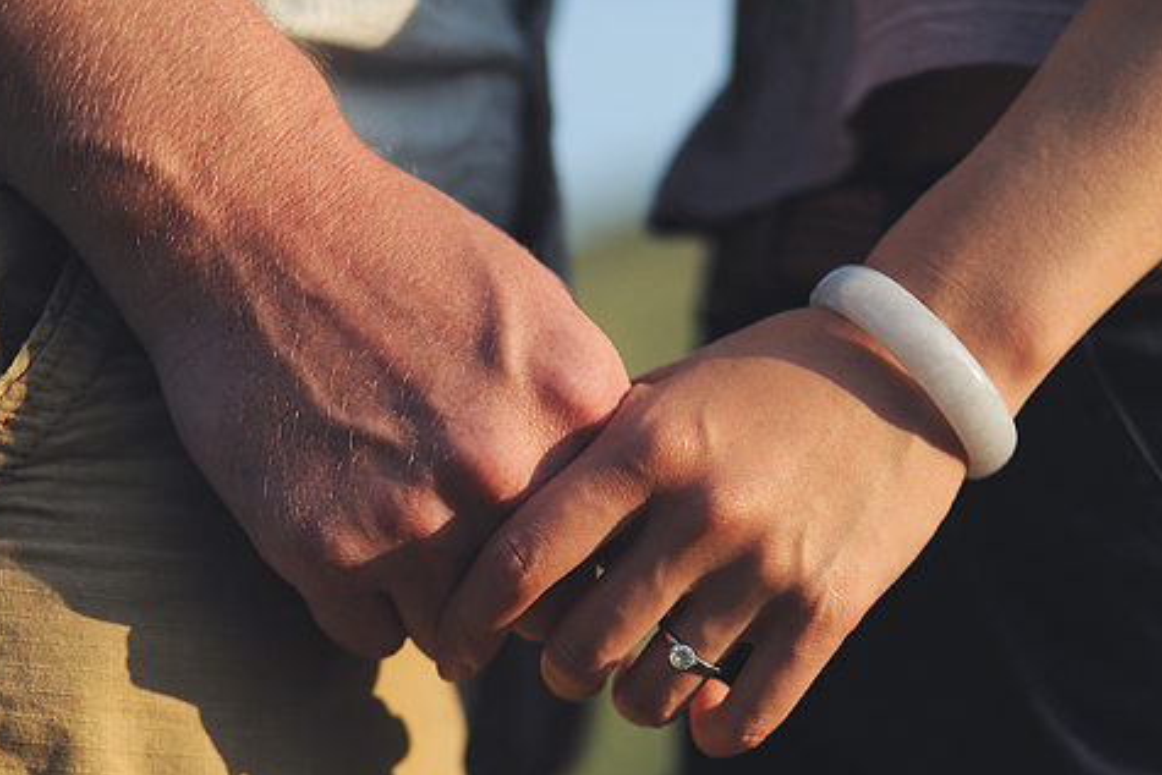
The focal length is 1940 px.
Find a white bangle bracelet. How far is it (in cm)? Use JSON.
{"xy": [925, 360], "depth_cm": 51.3}
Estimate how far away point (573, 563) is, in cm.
50.3
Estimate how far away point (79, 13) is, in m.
0.496
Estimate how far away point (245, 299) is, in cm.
50.9
